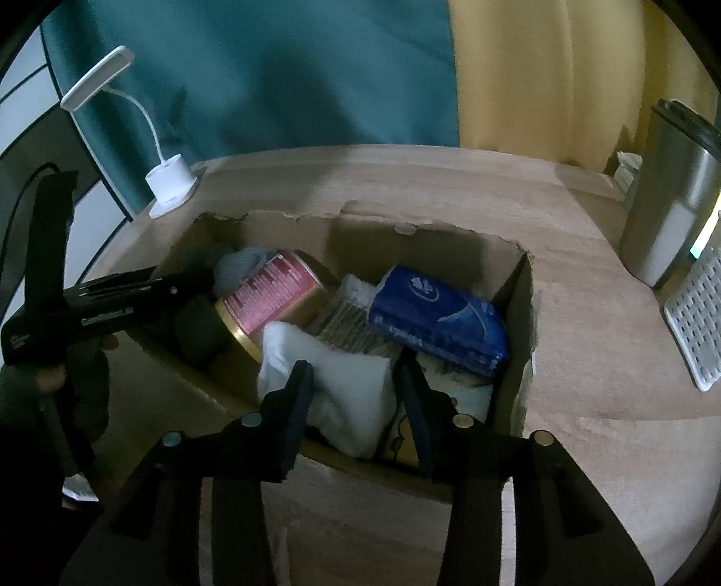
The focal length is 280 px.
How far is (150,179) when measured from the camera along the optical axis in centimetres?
38.7

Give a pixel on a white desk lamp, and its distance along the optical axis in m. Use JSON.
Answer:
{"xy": [171, 185], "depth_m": 0.403}

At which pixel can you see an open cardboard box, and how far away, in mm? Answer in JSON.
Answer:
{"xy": [518, 316], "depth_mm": 124}

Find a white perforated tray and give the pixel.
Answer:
(699, 316)

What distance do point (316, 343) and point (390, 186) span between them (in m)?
0.239

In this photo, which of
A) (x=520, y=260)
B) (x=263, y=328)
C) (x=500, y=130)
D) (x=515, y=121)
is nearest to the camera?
(x=520, y=260)

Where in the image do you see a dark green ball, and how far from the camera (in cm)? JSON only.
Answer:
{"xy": [198, 329], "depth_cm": 18.5}

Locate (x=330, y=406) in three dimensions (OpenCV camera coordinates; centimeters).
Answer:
(-1.1, 4.6, 10.9)

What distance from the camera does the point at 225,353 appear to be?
20.1cm

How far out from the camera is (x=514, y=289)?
0.467ft

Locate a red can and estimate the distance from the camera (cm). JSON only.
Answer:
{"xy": [275, 289], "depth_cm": 16.2}

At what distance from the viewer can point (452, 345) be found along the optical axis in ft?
0.406

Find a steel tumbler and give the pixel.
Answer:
(667,212)

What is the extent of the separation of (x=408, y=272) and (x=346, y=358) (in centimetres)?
7.1

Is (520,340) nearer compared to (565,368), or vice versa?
(520,340)

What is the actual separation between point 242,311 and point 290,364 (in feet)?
0.166

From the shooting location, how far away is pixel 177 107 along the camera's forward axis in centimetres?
37.5

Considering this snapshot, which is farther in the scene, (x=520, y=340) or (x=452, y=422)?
(x=520, y=340)

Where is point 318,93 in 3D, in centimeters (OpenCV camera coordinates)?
(-5.7, -30.4, 33.5)

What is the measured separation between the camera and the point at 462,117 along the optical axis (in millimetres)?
304

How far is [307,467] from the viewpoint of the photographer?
0.477 ft

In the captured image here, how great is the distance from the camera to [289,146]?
448mm

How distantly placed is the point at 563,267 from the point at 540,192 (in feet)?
0.399
